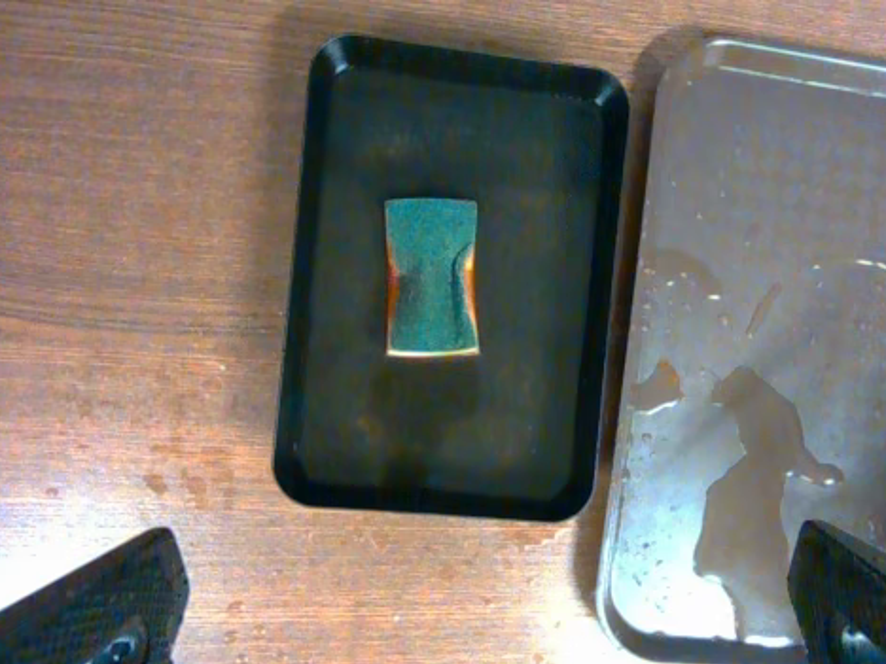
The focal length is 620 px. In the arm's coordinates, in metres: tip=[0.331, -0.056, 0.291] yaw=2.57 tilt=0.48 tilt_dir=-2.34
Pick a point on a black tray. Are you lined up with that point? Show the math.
Black tray: pixel (434, 436)
Where the gripper would land: (444, 398)
Gap right in the image ≈ -0.006 m
Gap up in the image ≈ -0.024 m
Image right, in the arm's axes = (cos(yaw), sin(yaw)) = (cos(2.57), sin(2.57)) = (-0.841, 0.541)
Image up, in the arm's axes = (-sin(yaw), cos(yaw)) = (-0.541, -0.841)
Move = gap right × image right + gap up × image up = -0.006 × (-0.841, 0.541) + (-0.024) × (-0.541, -0.841) = (0.018, 0.017) m
Target = tip + move = (0.331, -0.056) + (0.018, 0.017) = (0.349, -0.039) m
Length of the move = √(0.018² + 0.017²) = 0.025 m
Lined up (within 0.02 m)? 0.025 ≥ 0.02, so no
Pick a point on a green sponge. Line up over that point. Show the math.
Green sponge: pixel (428, 224)
Where the gripper would land: (444, 398)
Gap right in the image ≈ -0.012 m
Gap up in the image ≈ 0.107 m
Image right, in the arm's axes = (cos(yaw), sin(yaw)) = (cos(2.57), sin(2.57)) = (-0.841, 0.541)
Image up, in the arm's axes = (-sin(yaw), cos(yaw)) = (-0.541, -0.841)
Move = gap right × image right + gap up × image up = -0.012 × (-0.841, 0.541) + 0.107 × (-0.541, -0.841) = (-0.048, -0.096) m
Target = tip + move = (0.331, -0.056) + (-0.048, -0.096) = (0.283, -0.152) m
Length of the move = √((-0.048)² + (-0.096)²) = 0.107 m
Lined up to begin with (within 0.02 m)? 0.107 ≥ 0.02, so no
